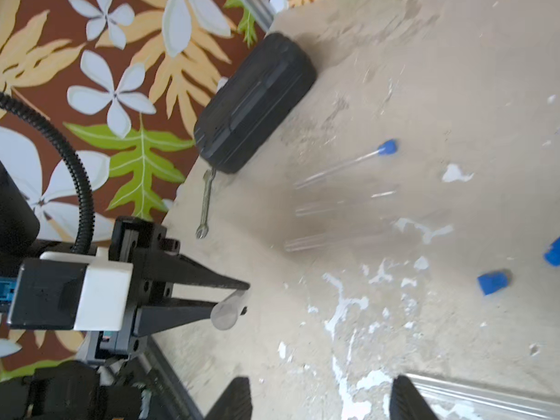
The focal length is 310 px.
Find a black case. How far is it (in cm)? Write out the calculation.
Position in the image: (275, 76)
Edge pixels: (205, 159), (299, 47)
Span in pixels = sqrt((299 - 205)^2 + (159 - 47)^2) = 146 px
True span ≈ 23.6 cm
Distance from the camera = focal length * true span / span in pixels = 310 * 23.6 / 146 = 50.1 cm
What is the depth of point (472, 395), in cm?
25.1
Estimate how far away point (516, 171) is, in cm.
29.8
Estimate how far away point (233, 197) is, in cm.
55.5
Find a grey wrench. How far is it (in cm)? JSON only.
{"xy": [201, 235], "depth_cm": 56.7}
